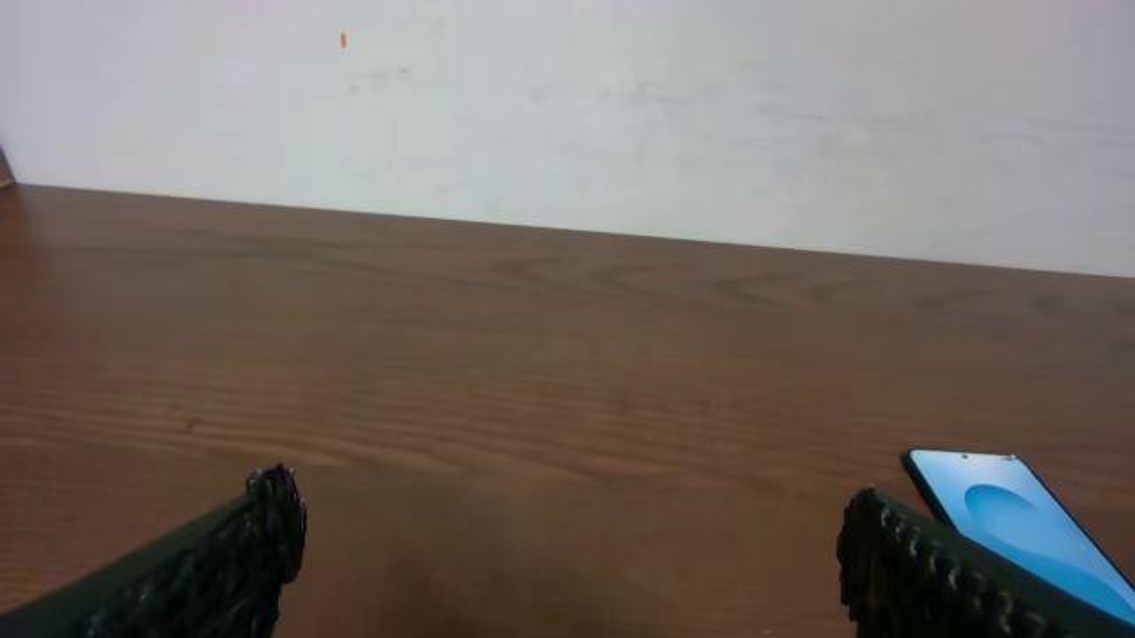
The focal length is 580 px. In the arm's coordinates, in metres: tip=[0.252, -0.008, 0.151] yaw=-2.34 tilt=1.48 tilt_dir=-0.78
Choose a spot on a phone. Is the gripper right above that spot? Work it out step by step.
Phone: at (986, 497)
Where the gripper would land: below the image
Gap right in the image ~ 0.254 m
Gap up in the image ~ 0.162 m
Image right, in the arm's axes = (cos(yaw), sin(yaw)) = (cos(-2.34), sin(-2.34)) = (-0.696, -0.718)
Image up, in the arm's axes = (-sin(yaw), cos(yaw)) = (0.718, -0.696)
Move = gap right * image right + gap up * image up = 0.254 * (-0.696, -0.718) + 0.162 * (0.718, -0.696) = (-0.060, -0.295) m
Target = tip + move = (0.252, -0.008) + (-0.060, -0.295) = (0.192, -0.303) m
Distance to move = sqrt((-0.060)**2 + (-0.295)**2) = 0.301 m
Lined up (within 0.02 m)? 0.301 >= 0.02, so no
